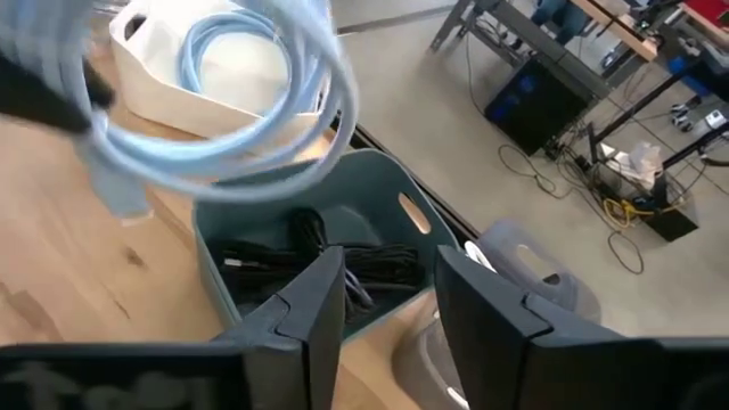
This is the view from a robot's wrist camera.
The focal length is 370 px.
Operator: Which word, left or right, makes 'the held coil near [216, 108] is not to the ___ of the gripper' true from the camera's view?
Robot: right
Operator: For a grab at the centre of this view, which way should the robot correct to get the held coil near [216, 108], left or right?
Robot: left
